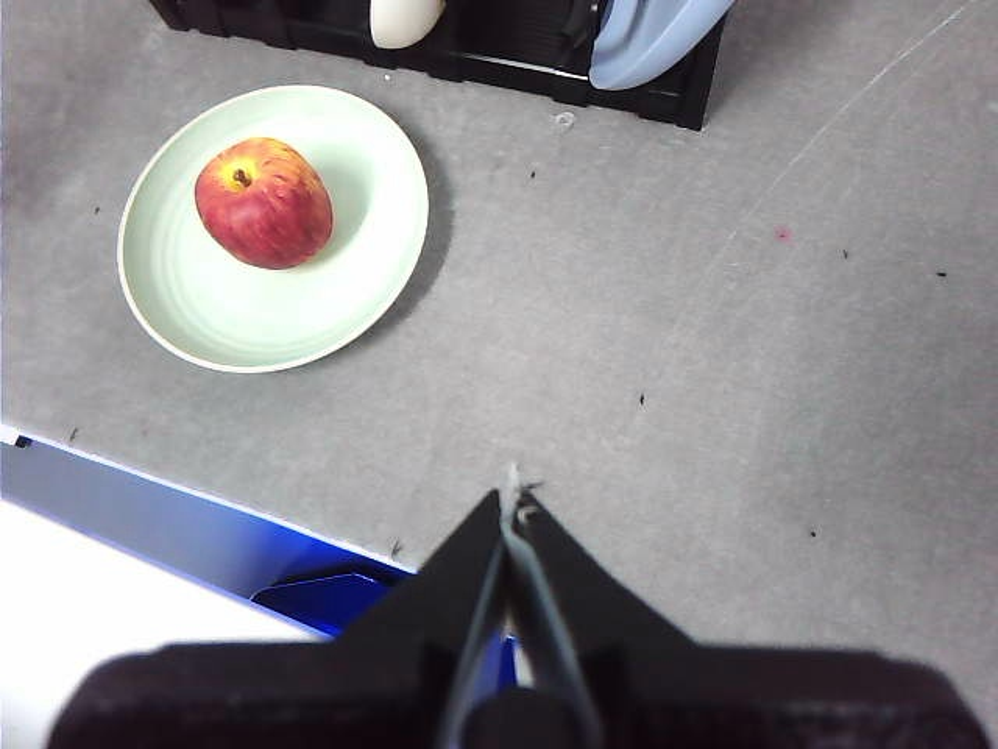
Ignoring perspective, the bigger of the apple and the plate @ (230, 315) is the plate.
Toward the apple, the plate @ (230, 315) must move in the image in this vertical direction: up.
